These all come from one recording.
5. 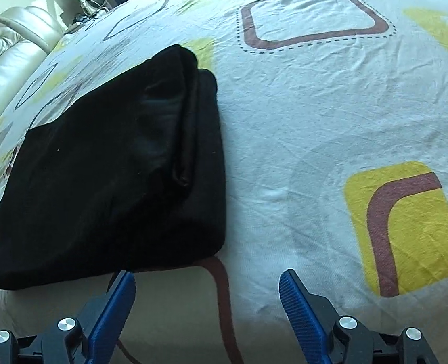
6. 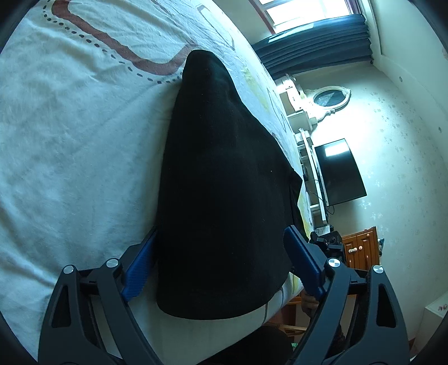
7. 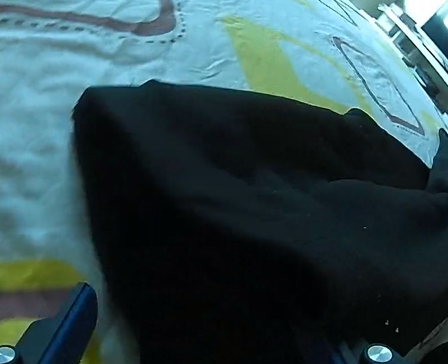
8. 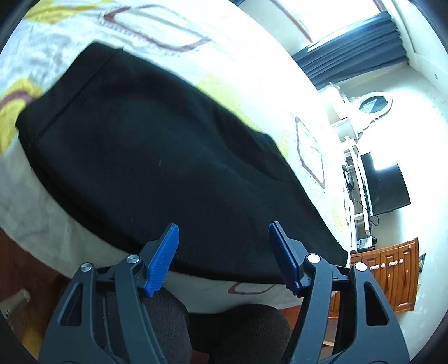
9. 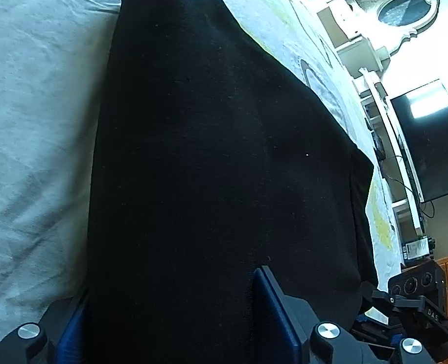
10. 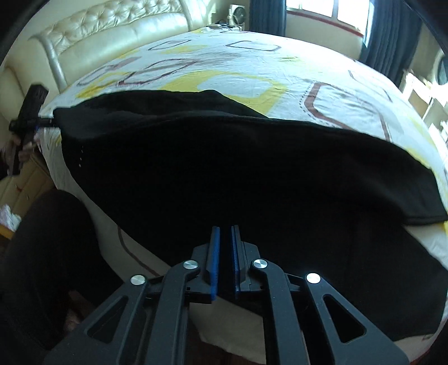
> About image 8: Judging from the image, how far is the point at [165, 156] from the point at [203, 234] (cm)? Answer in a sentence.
Measured point to point, the point at [165, 156] and the point at [203, 234] are 7.9 cm apart.
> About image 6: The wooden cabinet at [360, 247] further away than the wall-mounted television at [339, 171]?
no
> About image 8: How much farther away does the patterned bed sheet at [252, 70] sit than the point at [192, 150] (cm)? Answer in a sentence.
The patterned bed sheet at [252, 70] is more remote from the camera than the point at [192, 150] by 21.0 cm.
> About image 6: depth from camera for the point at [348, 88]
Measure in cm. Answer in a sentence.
The point at [348, 88] has a depth from the camera of 207.4 cm.
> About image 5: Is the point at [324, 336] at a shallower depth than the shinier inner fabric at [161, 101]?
yes
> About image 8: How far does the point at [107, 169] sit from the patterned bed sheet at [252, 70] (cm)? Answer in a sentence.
The direct distance between the patterned bed sheet at [252, 70] and the point at [107, 169] works out to 42.2 cm.
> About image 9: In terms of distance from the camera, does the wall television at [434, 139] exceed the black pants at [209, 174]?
yes
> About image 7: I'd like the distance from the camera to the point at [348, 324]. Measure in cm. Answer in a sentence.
The range from the camera to the point at [348, 324] is 9.4 cm.
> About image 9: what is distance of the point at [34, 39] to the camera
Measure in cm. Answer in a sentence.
The distance from the camera to the point at [34, 39] is 10.8 cm.
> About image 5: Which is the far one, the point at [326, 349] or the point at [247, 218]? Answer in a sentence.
Seen from the camera, of the point at [326, 349] and the point at [247, 218] the further one is the point at [247, 218].
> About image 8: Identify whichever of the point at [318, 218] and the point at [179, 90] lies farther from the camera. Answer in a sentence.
Comparing how far the point at [318, 218] and the point at [179, 90] are from the camera, the farther is the point at [318, 218].
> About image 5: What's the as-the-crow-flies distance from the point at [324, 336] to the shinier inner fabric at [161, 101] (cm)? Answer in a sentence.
Measured point to point, the point at [324, 336] and the shinier inner fabric at [161, 101] are 15.7 cm apart.
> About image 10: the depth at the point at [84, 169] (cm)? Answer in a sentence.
The camera is separated from the point at [84, 169] by 16.1 cm.
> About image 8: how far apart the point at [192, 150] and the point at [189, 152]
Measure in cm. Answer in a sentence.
The real-world distance between the point at [192, 150] and the point at [189, 152] is approximately 0.4 cm.
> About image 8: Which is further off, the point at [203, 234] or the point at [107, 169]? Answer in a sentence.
As for the point at [203, 234] and the point at [107, 169], the farther away is the point at [203, 234].
